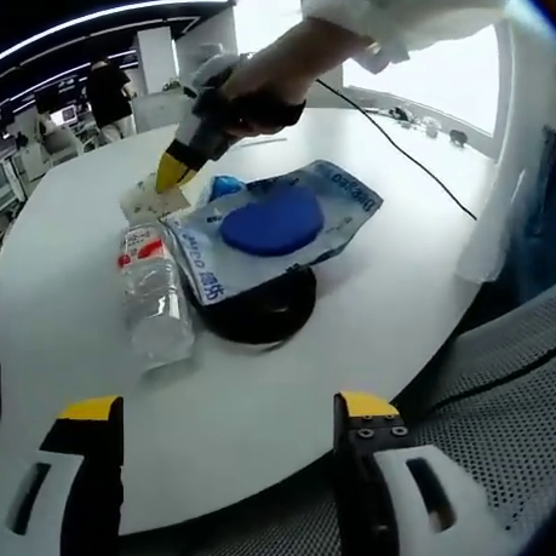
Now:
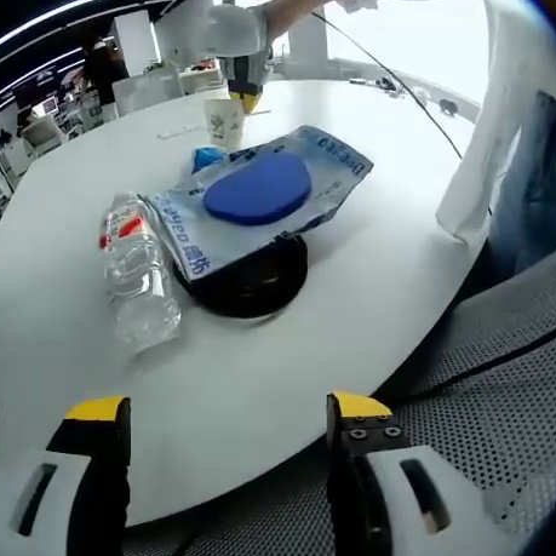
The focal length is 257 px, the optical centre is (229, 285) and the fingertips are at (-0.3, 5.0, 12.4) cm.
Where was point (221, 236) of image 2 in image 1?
[235, 265]
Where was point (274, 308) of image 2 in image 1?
[283, 336]
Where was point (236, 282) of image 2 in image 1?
[248, 310]
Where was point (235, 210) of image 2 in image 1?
[250, 241]
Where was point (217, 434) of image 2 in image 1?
[221, 451]
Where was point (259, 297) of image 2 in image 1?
[269, 325]
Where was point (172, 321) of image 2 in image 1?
[185, 343]
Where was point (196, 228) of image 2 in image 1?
[212, 255]
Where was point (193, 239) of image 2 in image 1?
[208, 265]
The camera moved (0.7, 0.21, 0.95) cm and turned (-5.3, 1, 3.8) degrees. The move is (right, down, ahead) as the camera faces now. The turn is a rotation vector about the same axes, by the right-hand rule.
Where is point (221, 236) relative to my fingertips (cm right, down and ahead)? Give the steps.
Same point in image 1: (235, 265)
Lens distortion: small
Without the rotation = (235, 265) rotated by (5.3, -1, -3.8) degrees = (228, 241)
Shift in x = 228 − 221 = 7 px, too small to triangulate
Estimated depth ≈ 20.9 cm
Right of the camera = (x − centre x) × depth / focal length = (221 − 229) × 20.9 / 257 = -0.7 cm
Down from the camera = (y − centre y) × depth / focal length = (236 − 285) × 20.9 / 257 = -4.0 cm
Offset = (right, down, depth) − fingertips = (-0.7, -4.0, 20.9) − (-0.3, 5.0, 12.4) = (-0.4, -9.0, 8.5) cm
Between the fingers? no
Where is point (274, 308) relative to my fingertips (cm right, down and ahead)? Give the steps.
Same point in image 1: (283, 336)
Lens distortion: small
Without the rotation = (283, 336) rotated by (5.3, -1, -3.8) degrees = (280, 308)
Shift in x = 280 − 274 = 6 px, too small to triangulate
Estimated depth ≈ 18.8 cm
Right of the camera = (x − centre x) × depth / focal length = (274 − 229) × 18.8 / 257 = 3.3 cm
Down from the camera = (y − centre y) × depth / focal length = (308 − 285) × 18.8 / 257 = 1.7 cm
Offset = (right, down, depth) − fingertips = (3.3, 1.7, 18.8) − (-0.3, 5.0, 12.4) = (3.6, -3.3, 6.4) cm
Between the fingers? no
